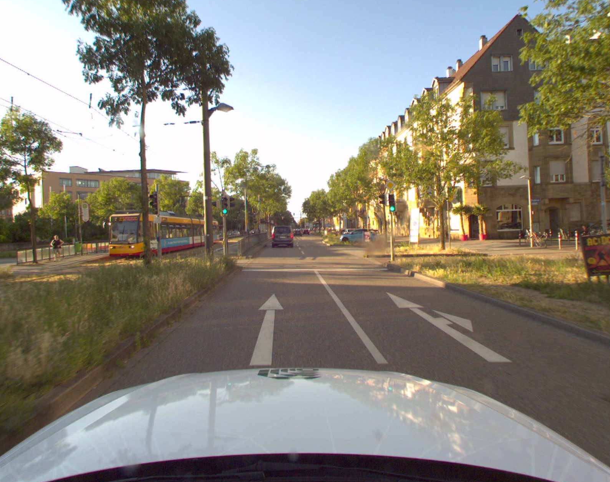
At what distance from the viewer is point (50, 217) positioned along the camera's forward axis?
42.9 metres

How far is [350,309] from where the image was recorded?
7314 mm

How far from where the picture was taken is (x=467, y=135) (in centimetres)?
2143

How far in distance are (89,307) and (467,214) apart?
36.3m

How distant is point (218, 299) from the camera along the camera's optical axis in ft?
27.4

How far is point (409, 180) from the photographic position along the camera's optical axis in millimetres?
19686

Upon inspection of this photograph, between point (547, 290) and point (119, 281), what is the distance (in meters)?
8.98

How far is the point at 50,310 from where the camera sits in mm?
4947

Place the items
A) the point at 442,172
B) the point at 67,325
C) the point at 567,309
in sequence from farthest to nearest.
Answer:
the point at 442,172 → the point at 567,309 → the point at 67,325

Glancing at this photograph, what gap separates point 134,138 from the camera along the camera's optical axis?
29.3 feet

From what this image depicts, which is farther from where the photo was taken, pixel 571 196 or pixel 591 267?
pixel 571 196

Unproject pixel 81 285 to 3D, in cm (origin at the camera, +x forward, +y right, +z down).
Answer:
(746, -462, 90)

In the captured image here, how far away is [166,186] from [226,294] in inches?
1475

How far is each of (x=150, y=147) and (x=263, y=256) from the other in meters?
13.8

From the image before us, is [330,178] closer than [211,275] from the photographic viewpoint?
No

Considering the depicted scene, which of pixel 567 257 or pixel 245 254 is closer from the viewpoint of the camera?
pixel 567 257

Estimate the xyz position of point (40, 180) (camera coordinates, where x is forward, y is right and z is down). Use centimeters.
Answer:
(2007, -1499, -333)

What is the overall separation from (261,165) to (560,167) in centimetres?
2722

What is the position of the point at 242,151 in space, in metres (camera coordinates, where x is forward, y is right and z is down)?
(31.11, -5.42, -7.47)

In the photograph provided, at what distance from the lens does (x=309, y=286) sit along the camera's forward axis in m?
10.2

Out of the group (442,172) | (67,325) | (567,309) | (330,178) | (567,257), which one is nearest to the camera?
(67,325)

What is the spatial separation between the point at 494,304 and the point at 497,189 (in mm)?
32107

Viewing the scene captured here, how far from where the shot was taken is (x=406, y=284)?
10461 millimetres
